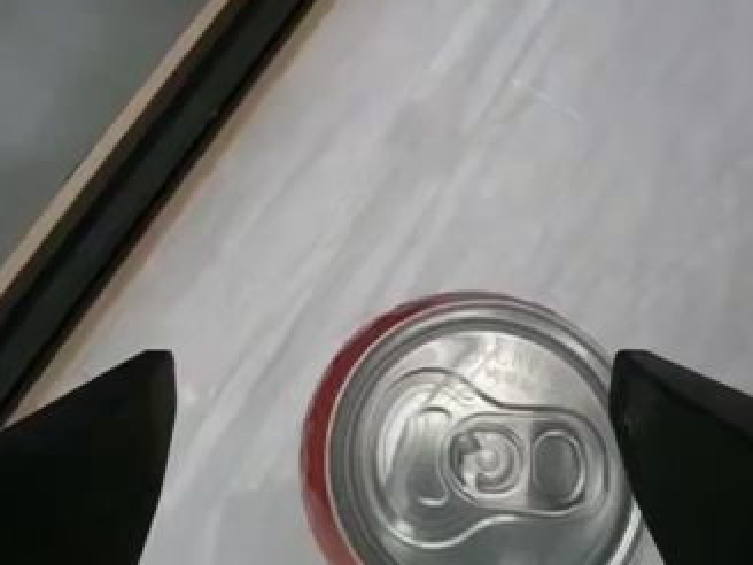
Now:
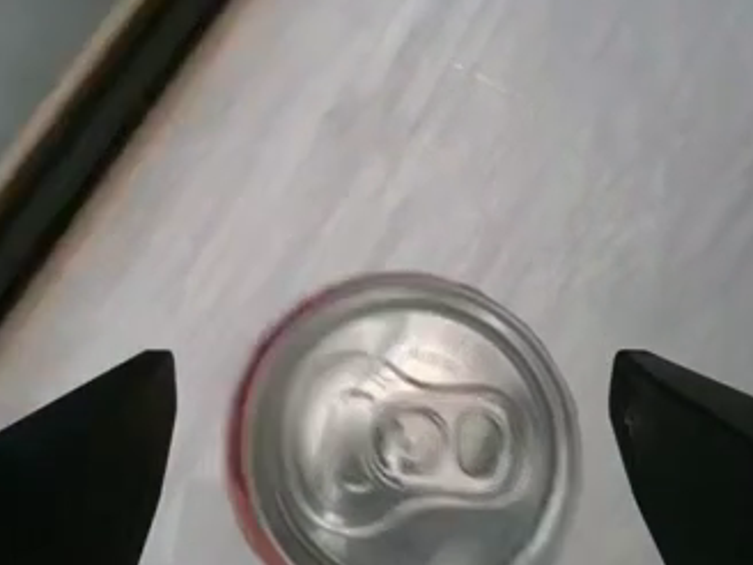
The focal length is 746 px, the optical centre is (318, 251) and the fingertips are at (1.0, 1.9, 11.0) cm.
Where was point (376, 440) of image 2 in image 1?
[452, 455]
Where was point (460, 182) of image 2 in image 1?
[522, 199]
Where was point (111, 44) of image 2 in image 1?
[189, 54]
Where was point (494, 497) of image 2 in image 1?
[570, 515]
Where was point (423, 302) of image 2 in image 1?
[501, 322]
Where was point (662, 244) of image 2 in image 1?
[732, 268]
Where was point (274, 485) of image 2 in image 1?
[352, 497]
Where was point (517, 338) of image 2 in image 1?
[595, 361]
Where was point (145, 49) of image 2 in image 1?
[222, 60]
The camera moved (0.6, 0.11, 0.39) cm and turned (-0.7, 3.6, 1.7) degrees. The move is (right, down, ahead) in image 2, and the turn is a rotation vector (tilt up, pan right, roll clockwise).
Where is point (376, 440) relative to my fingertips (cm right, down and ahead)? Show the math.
In image 1: (452, 455)
Lens distortion: small
With the camera's turn undone = (452, 455) rotated by (0.7, -3.6, -1.7) degrees = (410, 440)
Disparity in x = 410 - 376 = 34 px
Pixels from centre = 410 - 318 = 92 px
Depth = (focal length × move right - pixels from centre × move ahead) / disparity = (746 × 0.6 - 92 × 0.39) / 34 = (447.6 - 35.88) / 34 = 411.72 / 34 = 12.1 cm
Right of the camera = (x - centre x) × depth / focal length = (376 - 318) × 12.1 / 746 = 0.9 cm
Down from the camera = (y - centre y) × depth / focal length = (440 - 251) × 12.1 / 746 = 3.1 cm
From the fingertips = (right, down, depth) - fingertips = (0.9, 3.1, 12.1) - (1.0, 1.9, 11.0) = (-0.1, 1.2, 1.1) cm
Between the fingers? maybe
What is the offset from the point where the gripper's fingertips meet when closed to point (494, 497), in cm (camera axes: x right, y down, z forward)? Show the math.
In image 1: (570, 515)
Lens distortion: small
With the camera's turn undone = (570, 515) rotated by (0.7, -3.6, -1.7) degrees = (525, 493)
Disparity in x = 525 - 494 = 31 px
Pixels from centre = 525 - 318 = 207 px
Depth = (focal length × move right - pixels from centre × move ahead) / disparity = (746 × 0.6 - 207 × 0.39) / 31 = (447.6 - 80.73) / 31 = 366.87 / 31 = 11.8 cm
Right of the camera = (x - centre x) × depth / focal length = (494 - 318) × 11.8 / 746 = 2.8 cm
Down from the camera = (y - centre y) × depth / focal length = (497 - 251) × 11.8 / 746 = 3.9 cm
From the fingertips = (right, down, depth) - fingertips = (2.8, 3.9, 11.8) - (1.0, 1.9, 11.0) = (1.8, 2.0, 0.8) cm
Between the fingers? no
